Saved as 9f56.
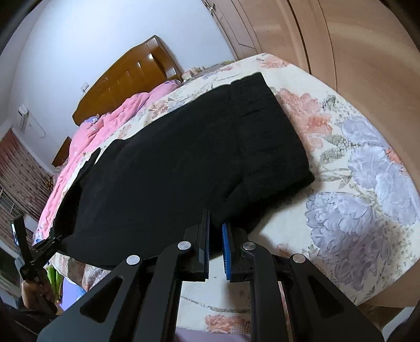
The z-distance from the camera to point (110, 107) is 162 centimetres.
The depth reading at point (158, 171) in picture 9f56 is 19 centimetres.
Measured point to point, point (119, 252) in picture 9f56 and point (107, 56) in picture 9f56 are 219 centimetres apart.
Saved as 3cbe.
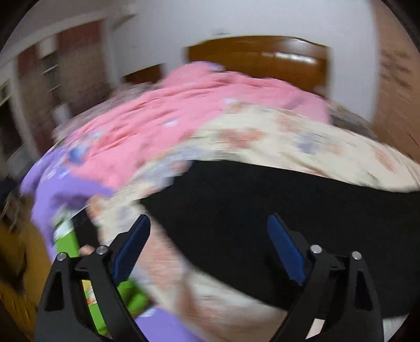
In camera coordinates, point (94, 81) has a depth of 266 centimetres.
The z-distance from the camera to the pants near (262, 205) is 21 centimetres.
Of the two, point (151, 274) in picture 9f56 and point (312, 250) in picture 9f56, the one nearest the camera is point (151, 274) in picture 9f56.
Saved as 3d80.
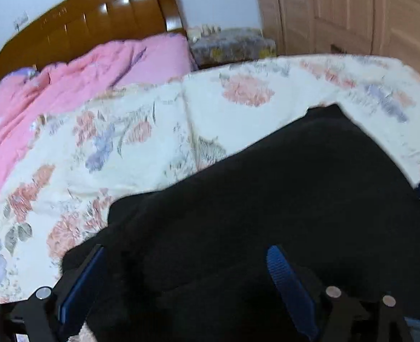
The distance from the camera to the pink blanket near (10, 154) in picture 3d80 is 53 centimetres.
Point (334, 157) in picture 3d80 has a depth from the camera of 17 centimetres.
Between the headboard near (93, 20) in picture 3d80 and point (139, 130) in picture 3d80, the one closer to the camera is point (139, 130) in picture 3d80.
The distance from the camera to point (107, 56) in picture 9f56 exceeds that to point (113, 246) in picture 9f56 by 110 centimetres.
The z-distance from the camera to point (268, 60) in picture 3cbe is 129 centimetres.
